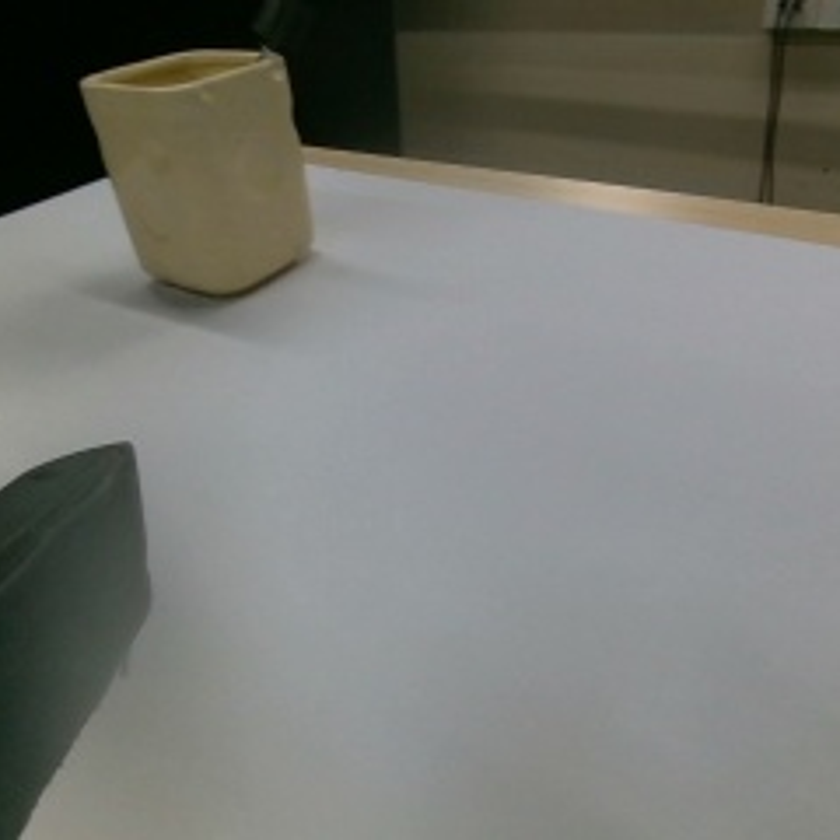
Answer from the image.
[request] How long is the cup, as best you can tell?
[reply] About 14 cm.
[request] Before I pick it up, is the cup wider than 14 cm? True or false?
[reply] False.
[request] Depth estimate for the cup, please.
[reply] About 35 cm.
